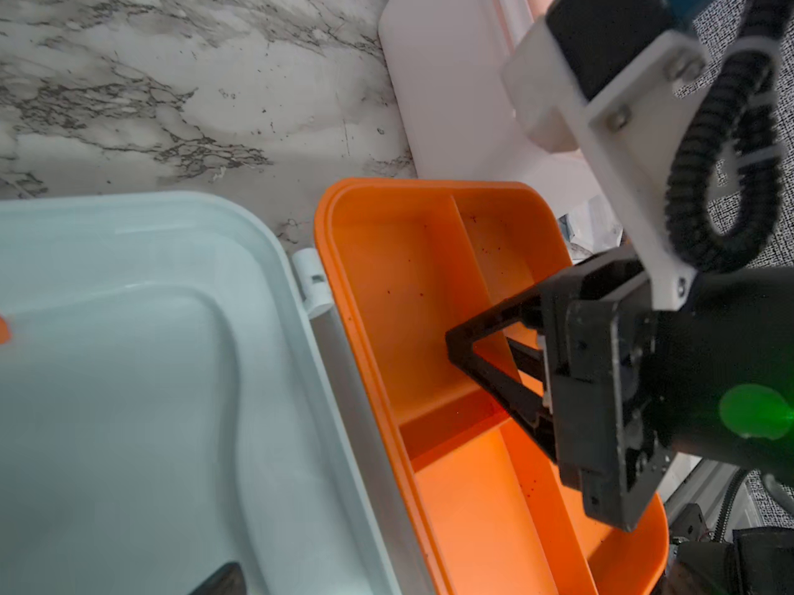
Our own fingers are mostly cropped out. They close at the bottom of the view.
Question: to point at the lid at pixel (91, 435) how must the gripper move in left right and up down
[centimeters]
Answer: left 10.3, up 1.1

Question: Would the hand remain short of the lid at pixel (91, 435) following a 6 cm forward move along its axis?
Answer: no

